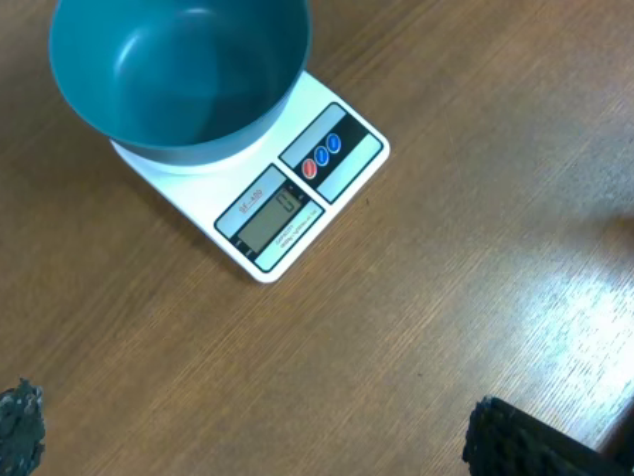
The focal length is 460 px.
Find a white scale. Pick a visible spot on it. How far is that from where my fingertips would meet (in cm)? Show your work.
Where the fingertips would meet: at (257, 418), depth ≈ 9.5 cm
White scale: at (263, 197), depth ≈ 35.0 cm
Ahead = object depth - fingertip depth = 35.0 - 9.5 = 25.5 cm
Right of the fingertips ≈ 0.2 cm
Down from the fingertips ≈ -7.8 cm
Total distance = √(ahead² + right² + down²) = √(25.5² + 0.2² + (-7.8)²) = 26.7 cm
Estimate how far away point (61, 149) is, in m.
0.387
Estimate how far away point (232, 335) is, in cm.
34.5
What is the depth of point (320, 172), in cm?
35.7
